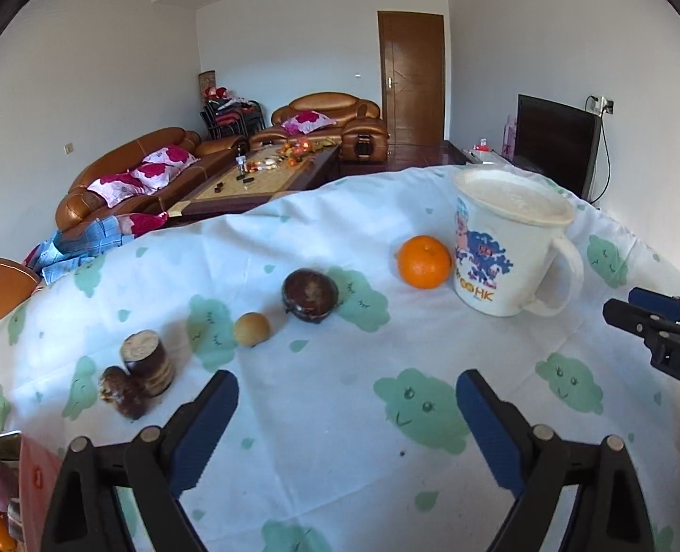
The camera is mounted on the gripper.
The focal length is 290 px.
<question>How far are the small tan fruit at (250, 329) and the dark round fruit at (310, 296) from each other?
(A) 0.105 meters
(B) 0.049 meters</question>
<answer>B</answer>
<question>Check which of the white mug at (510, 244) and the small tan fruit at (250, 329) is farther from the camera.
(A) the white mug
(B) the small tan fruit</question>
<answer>B</answer>
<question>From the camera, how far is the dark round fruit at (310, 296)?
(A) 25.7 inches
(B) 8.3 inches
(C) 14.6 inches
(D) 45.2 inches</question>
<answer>B</answer>
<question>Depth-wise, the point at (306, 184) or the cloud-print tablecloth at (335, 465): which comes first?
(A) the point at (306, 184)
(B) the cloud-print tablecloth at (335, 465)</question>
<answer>B</answer>
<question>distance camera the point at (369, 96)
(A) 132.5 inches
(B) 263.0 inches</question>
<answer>A</answer>
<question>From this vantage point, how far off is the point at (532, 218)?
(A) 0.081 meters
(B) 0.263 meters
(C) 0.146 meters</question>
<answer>C</answer>
